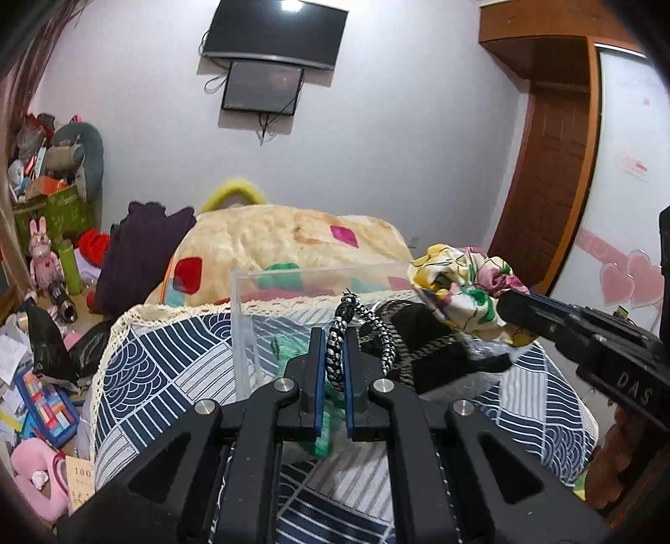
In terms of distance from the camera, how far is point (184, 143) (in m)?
1.109

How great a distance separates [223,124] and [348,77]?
756 mm

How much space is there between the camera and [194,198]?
1.288 m

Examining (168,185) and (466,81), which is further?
(466,81)

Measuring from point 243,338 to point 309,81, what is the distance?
1.477 m

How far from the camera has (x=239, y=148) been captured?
123.6 centimetres

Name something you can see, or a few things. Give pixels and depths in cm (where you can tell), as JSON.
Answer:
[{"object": "wooden door", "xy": [544, 176], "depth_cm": 147.2}, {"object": "black-and-white braided cord", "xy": [337, 347]}, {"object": "blue-and-white patterned cloth", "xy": [167, 368], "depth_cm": 19.8}, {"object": "clear plastic box", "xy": [268, 317]}, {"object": "cream blanket", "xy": [284, 238], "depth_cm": 66.4}, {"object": "scrunchie", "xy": [465, 288], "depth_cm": 12.5}]

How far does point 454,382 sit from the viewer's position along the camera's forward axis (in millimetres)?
153

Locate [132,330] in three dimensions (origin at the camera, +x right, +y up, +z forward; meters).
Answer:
(-0.231, -0.068, 0.221)

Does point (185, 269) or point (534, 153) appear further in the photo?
point (534, 153)

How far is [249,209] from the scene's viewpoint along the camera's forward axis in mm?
740

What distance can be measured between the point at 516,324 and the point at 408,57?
1.800 m

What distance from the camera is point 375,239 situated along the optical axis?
828 mm

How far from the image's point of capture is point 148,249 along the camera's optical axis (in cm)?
51.3

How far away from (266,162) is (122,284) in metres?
1.097

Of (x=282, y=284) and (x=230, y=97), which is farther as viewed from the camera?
(x=230, y=97)

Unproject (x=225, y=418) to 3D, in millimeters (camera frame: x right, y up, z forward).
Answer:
(-34, -45, 65)

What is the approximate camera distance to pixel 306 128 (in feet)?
4.233
